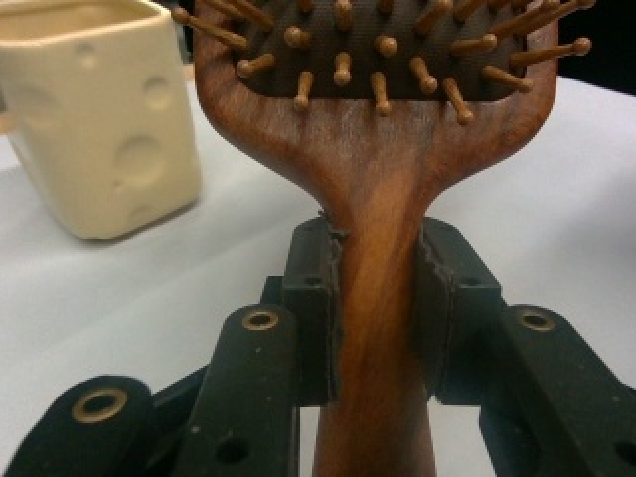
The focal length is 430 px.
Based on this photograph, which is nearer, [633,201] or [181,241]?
[181,241]

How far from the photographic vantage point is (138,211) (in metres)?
0.25

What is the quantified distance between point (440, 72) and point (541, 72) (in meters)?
0.02

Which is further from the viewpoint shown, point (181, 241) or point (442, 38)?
point (181, 241)

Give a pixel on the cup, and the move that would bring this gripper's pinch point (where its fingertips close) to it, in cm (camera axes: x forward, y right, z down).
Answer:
(92, 110), offset (8.9, -11.8, -6.7)

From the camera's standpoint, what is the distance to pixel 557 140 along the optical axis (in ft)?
1.14

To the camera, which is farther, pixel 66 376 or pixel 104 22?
pixel 104 22

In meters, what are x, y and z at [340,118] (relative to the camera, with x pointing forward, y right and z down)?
(0.087, 0.005, -0.024)

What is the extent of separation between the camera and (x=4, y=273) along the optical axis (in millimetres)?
235

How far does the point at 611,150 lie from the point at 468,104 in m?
0.33

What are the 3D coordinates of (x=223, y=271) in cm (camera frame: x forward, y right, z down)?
(23.6, -5.1, 1.8)

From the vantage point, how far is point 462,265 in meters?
0.08

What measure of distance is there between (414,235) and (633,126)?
0.39 m

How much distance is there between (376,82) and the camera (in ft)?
0.27

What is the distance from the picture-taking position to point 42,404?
17.9cm

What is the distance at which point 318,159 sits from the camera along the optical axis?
3.43 inches

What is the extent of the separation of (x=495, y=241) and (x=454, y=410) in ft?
0.38

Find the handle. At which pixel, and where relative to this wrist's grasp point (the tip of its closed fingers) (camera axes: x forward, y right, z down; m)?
[378,328], offset (-0.026, -0.001, 0.011)

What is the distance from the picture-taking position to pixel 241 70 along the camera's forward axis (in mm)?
84
